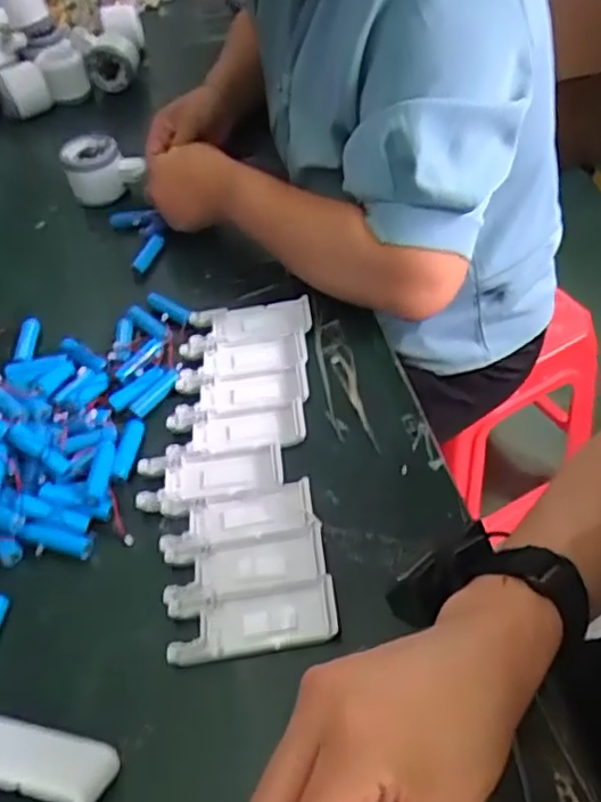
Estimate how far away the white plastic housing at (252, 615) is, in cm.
44.8
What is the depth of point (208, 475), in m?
0.51
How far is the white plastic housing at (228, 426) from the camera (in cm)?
54.4
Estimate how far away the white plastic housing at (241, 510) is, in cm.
49.6
